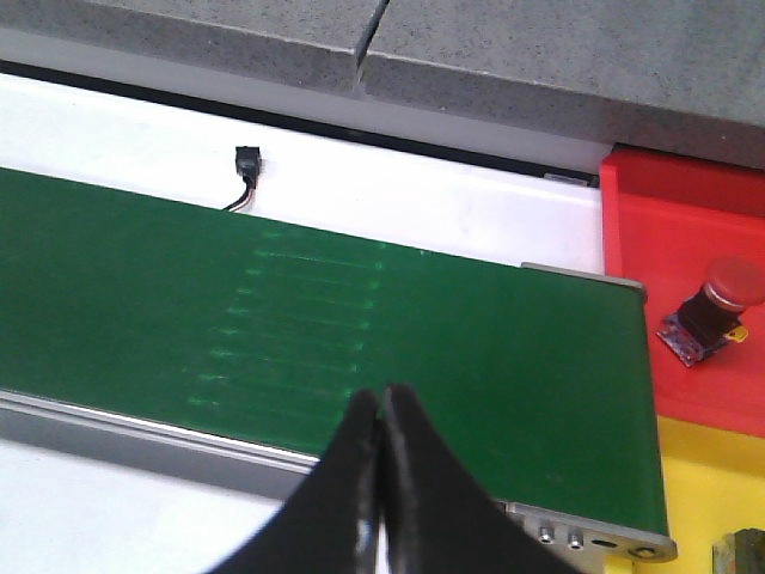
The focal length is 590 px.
I'd like the distance from the camera to the red button near (736, 280).
(A) 14 inches
(B) 25 inches
(A)

Tell me the sideways distance I'd have to cover to line up with the red button near (736, 280).
(A) left 8 inches
(B) right 8 inches
(B)

